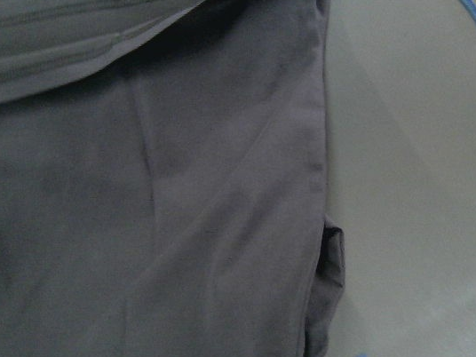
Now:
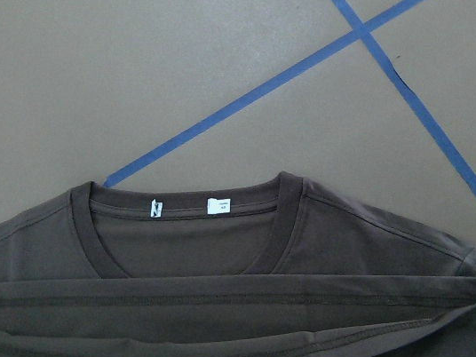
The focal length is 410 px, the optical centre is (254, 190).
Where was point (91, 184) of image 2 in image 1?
out of view
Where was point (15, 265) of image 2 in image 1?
out of view
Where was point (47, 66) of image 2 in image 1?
out of view
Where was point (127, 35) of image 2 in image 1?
out of view
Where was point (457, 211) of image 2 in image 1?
out of view
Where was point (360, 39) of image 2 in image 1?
out of view
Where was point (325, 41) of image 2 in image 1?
out of view
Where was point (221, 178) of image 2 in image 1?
out of view
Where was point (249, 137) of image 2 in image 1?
out of view
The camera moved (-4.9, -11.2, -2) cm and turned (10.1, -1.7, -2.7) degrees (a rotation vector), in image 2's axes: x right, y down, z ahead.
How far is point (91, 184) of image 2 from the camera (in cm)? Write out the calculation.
Match in image 1: out of view, so can't triangulate
Depth by eye ~ 35.8 cm
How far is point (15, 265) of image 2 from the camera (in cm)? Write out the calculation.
Match in image 1: out of view, so can't triangulate
Depth by eye ~ 35.1 cm
